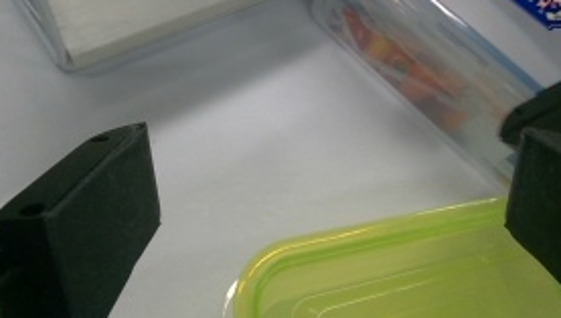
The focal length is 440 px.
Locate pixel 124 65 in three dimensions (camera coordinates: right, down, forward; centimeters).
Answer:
(-8.0, -4.8, 23.1)

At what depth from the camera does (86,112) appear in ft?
0.706

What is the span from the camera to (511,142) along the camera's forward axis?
0.585ft

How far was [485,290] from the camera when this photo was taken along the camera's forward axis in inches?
8.14

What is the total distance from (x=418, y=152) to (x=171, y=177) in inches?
5.14

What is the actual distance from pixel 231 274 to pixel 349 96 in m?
0.119

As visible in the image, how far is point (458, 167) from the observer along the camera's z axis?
0.784ft

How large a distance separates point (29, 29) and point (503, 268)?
270mm

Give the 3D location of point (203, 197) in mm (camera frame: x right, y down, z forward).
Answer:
(-35, 18, 205)

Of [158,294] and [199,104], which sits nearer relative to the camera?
[158,294]

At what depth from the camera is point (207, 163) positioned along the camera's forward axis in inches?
8.42

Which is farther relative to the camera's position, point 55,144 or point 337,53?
point 337,53

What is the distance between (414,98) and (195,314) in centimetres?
15.8

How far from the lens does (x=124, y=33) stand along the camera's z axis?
0.737 ft

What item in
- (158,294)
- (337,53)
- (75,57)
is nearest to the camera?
(158,294)

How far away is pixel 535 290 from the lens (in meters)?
0.211

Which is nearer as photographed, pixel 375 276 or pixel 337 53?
pixel 375 276

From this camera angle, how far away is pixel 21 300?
7.1 centimetres

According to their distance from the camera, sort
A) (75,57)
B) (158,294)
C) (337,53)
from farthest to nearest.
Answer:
(337,53) → (75,57) → (158,294)

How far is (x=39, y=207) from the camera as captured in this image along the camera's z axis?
0.072 metres

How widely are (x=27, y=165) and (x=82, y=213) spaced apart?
0.477ft

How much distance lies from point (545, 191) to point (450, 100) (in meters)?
0.142

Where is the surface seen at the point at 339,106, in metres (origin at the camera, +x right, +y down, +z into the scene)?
(0.033, -0.029, 0.244)
